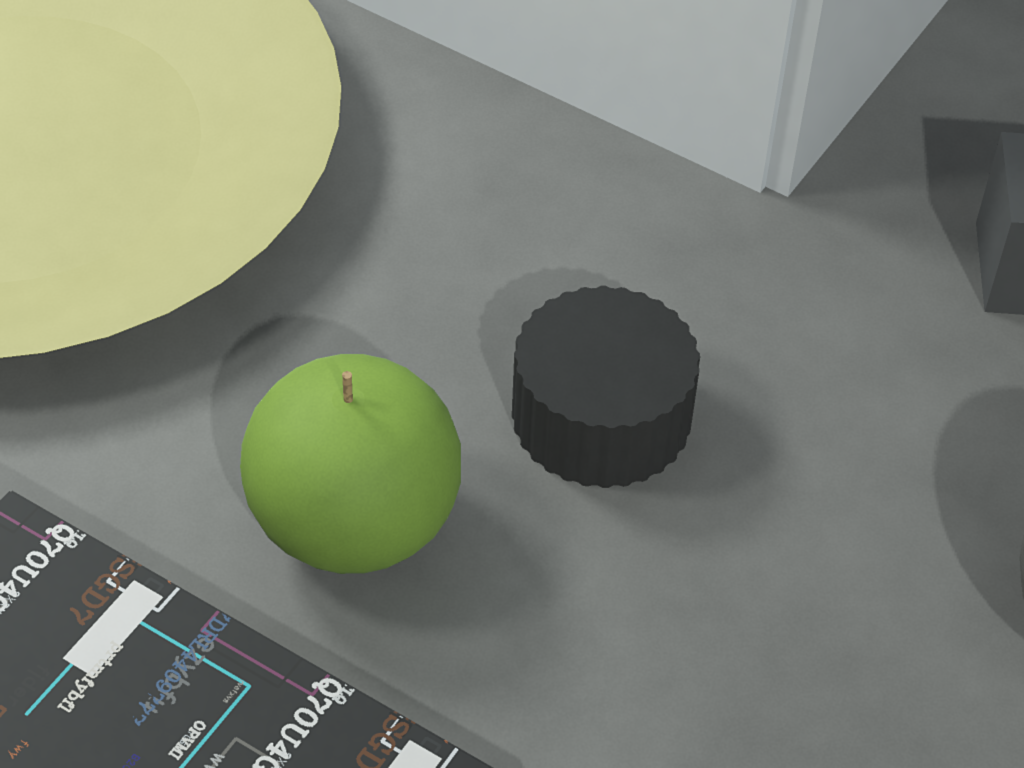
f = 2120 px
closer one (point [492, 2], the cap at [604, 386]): The cap at [604, 386].
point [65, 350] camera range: 641 mm.
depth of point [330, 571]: 578 mm.
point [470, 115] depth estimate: 711 mm.
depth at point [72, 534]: 564 mm.
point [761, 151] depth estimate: 678 mm.
